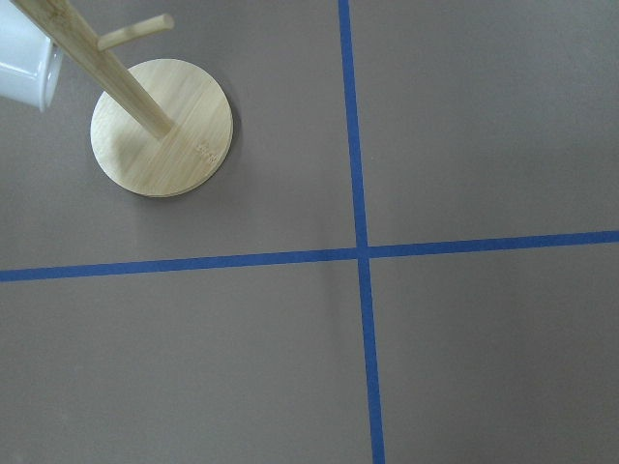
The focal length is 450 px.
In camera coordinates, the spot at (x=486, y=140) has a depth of 0.400 m.
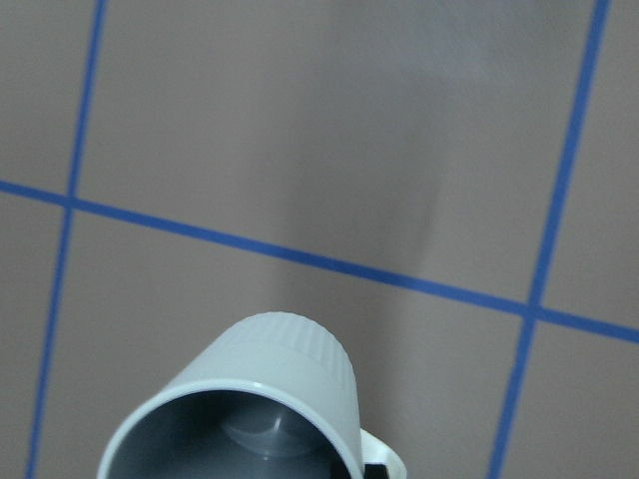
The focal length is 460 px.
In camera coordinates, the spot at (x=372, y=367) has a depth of 0.374 m.
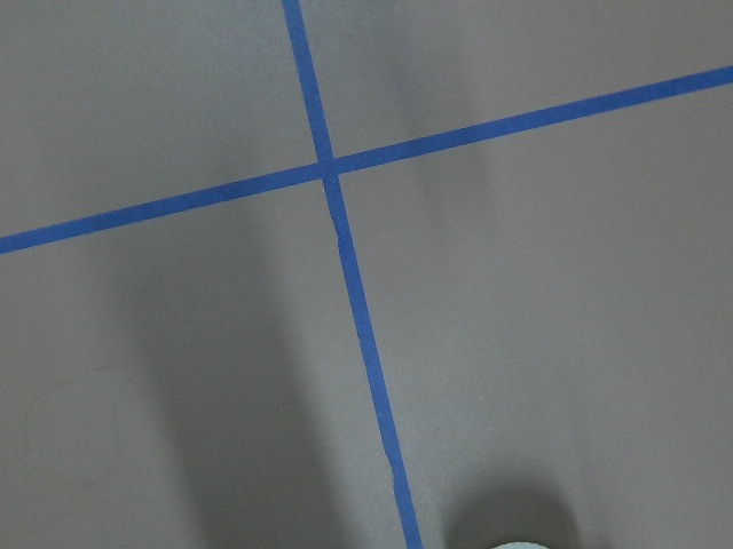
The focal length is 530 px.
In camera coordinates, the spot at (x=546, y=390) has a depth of 0.335 m.
